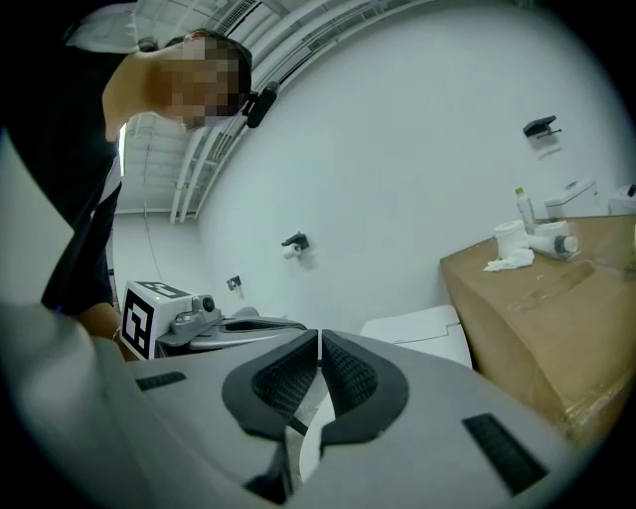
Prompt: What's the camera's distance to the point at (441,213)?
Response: That's 23.8 inches.

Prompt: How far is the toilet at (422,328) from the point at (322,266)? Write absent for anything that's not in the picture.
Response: Roughly 27.5 inches.

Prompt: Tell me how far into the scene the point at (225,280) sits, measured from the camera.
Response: Depth: 74.9 inches.

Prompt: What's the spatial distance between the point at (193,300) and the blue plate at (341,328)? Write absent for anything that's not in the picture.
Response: absent

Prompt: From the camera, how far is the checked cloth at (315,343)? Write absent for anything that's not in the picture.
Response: absent

